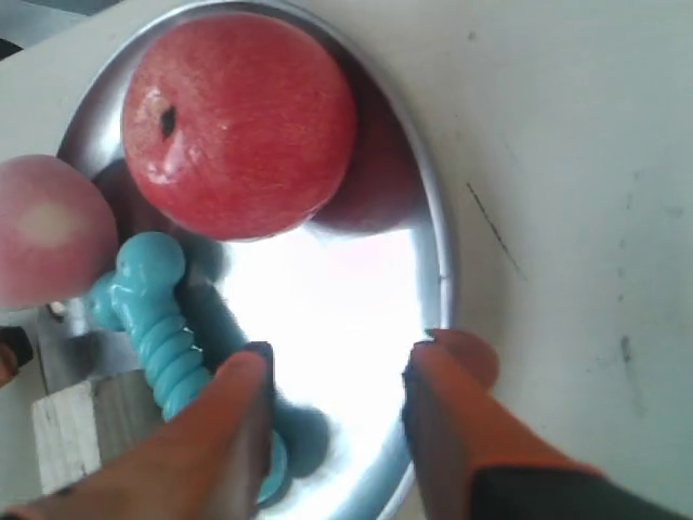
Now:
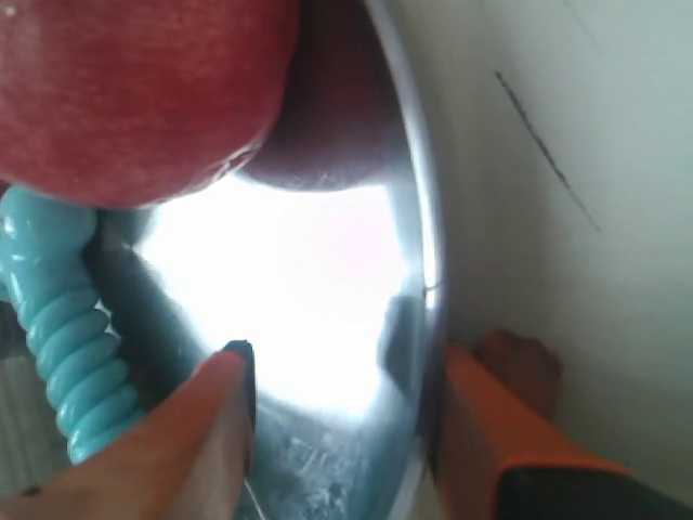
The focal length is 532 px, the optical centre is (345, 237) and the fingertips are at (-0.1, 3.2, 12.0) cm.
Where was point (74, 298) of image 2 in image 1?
[169, 322]
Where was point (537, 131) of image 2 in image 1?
[491, 219]
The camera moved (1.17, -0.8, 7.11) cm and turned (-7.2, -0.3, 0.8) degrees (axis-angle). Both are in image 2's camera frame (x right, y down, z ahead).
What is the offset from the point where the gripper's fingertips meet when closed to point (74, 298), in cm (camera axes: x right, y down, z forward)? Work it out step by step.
Match in image 1: (169, 322)
Lens distortion: small
Corrected for the turn = (169, 322) rotated by (7.2, 0.3, -0.8) degrees = (175, 257)
Shift in x = 175 - 74 = 101 px
Pixels from centre = 175 - 345 = -170 px
Depth = (focal length · move right - pixels from centre · move ahead) / shift = (532 · 1.17 - (-170) · 7.11) / 101 = (622.44 - (-1208.7)) / 101 = 1831.14 / 101 = 18.1 cm
Right of the camera = (x - centre x) · depth / focal length = (74 - 345) · 18.1 / 532 = -9.2 cm
Down from the camera = (y - centre y) · depth / focal length = (298 - 237) · 18.1 / 532 = 2.1 cm
Offset = (right, down, depth) - fingertips = (-9.2, 2.1, 18.1) - (-0.1, 3.2, 12.0) = (-9.1, -1.1, 6.1) cm
If I closed now, would that point be between the fingertips? no
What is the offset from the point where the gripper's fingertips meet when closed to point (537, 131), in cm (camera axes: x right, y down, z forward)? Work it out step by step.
Match in image 1: (491, 219)
Lens distortion: small
Corrected for the turn = (491, 219) rotated by (7.2, 0.3, -0.8) degrees = (495, 149)
Shift in x = 495 - 537 = -42 px
Pixels from centre = 495 - 345 = 150 px
Depth = (focal length · move right - pixels from centre · move ahead) / shift = (532 · 1.17 - 150 · 7.11) / (-42) = (622.44 - 1066.5) / (-42) = -444.06 / (-42) = 10.6 cm
Right of the camera = (x - centre x) · depth / focal length = (537 - 345) · 10.6 / 532 = 3.8 cm
Down from the camera = (y - centre y) · depth / focal length = (131 - 237) · 10.6 / 532 = -2.1 cm
Offset = (right, down, depth) - fingertips = (3.8, -2.1, 10.6) - (-0.1, 3.2, 12.0) = (3.9, -5.3, -1.4) cm
If I closed now, would that point be between the fingertips? no
